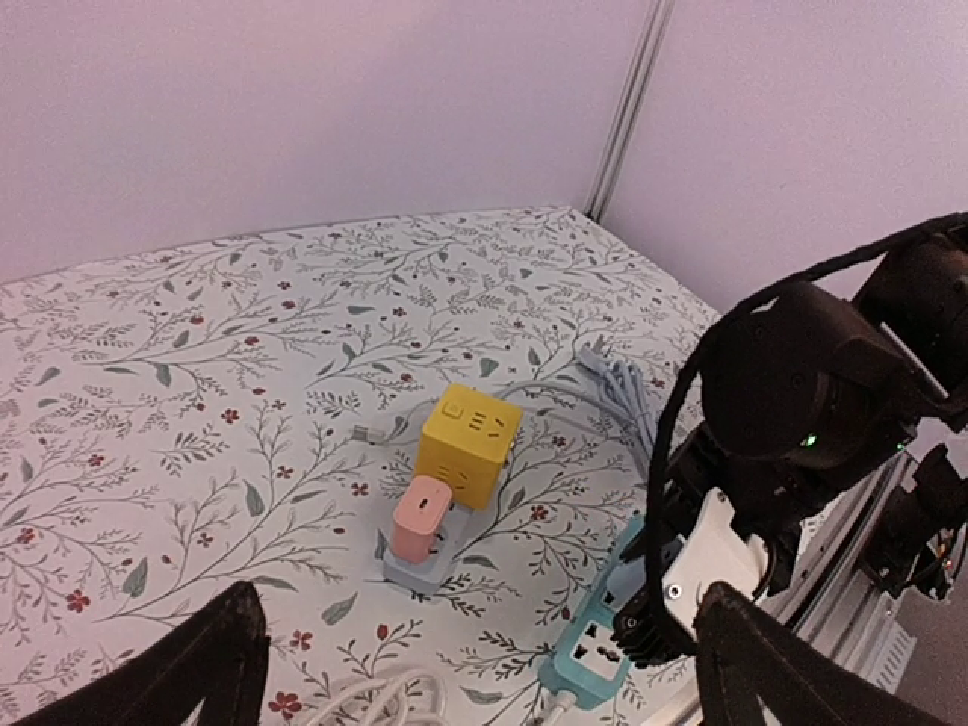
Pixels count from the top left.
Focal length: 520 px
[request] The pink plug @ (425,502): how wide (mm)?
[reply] It measures about 28 millimetres.
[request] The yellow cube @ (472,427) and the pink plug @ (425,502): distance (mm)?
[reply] My estimate is 64 millimetres.
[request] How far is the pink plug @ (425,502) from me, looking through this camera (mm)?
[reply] 317 millimetres, roughly.
